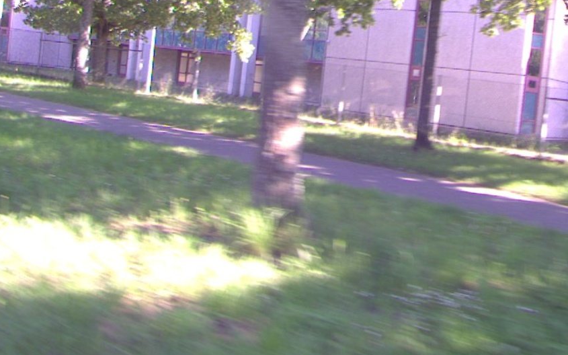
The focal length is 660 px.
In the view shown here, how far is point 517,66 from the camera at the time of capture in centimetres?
2592

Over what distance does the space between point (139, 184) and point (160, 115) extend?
351 inches

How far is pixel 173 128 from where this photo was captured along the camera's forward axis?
14.7m

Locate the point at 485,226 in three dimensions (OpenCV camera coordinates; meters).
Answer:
(1.98, 0.48, 6.37)

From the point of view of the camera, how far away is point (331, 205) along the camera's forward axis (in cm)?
702

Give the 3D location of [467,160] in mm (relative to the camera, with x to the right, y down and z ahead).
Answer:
(3568, -298, 12625)

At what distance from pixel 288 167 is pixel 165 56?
1955 inches

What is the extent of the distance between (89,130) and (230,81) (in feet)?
104

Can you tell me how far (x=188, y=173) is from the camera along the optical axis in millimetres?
8564

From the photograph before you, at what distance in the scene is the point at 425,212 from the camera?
710 centimetres

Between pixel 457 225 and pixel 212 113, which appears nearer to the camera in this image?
pixel 457 225

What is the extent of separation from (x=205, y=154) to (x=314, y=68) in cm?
3285

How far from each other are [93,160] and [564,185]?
7033mm

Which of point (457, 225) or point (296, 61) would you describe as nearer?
point (296, 61)

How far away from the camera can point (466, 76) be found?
90.5 ft

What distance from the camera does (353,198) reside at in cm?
764

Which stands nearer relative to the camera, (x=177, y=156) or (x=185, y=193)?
(x=185, y=193)

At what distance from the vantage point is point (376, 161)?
38.1 ft

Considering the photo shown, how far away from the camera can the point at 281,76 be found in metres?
5.17

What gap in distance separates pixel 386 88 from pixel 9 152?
903 inches

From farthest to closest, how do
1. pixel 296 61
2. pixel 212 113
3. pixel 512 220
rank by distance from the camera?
pixel 212 113 > pixel 512 220 > pixel 296 61

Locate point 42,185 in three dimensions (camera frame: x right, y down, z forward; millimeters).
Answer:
(-2279, 47, 7093)

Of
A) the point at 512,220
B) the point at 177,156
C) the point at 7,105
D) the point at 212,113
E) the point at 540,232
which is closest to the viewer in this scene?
the point at 540,232
